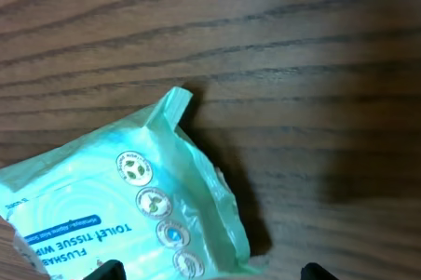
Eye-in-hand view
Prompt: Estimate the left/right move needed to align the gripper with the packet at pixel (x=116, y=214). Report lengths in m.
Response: left: 0.038

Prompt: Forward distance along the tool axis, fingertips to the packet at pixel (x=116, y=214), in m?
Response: 0.026

